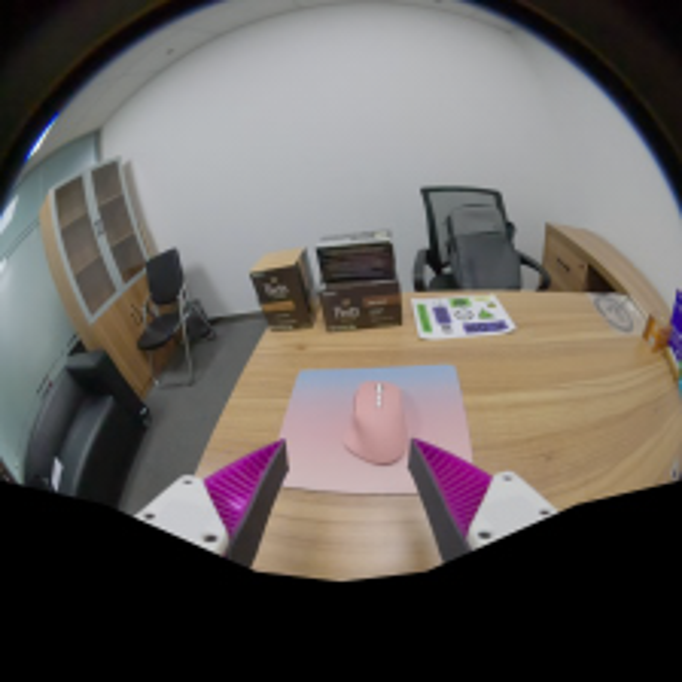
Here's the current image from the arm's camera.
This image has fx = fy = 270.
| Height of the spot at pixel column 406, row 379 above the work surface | 0.0 centimeters |
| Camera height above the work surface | 31.4 centimeters |
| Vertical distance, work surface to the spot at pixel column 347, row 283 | 9.9 centimeters |
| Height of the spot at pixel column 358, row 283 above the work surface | 9.8 centimeters |
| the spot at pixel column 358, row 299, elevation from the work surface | 7.0 centimeters |
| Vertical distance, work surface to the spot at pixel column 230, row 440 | 0.0 centimeters |
